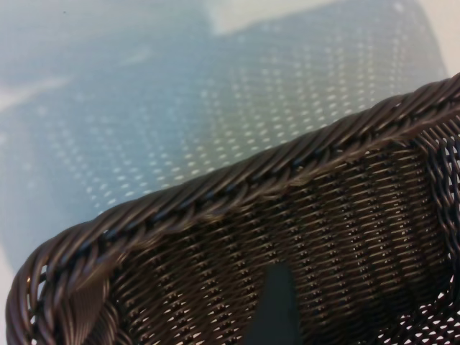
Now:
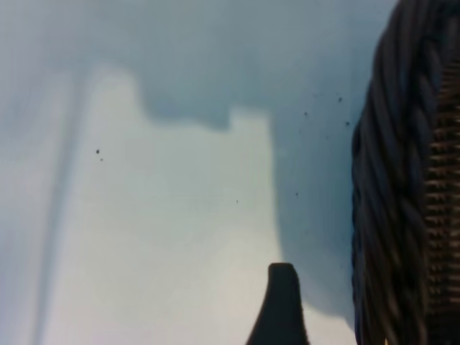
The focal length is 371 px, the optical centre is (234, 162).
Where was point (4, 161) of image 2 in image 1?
out of view
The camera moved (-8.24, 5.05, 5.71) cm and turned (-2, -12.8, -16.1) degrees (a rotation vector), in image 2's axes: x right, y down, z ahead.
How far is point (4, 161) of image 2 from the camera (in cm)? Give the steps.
Same point in image 1: out of view, so can't triangulate
Depth ≈ 19.2 cm
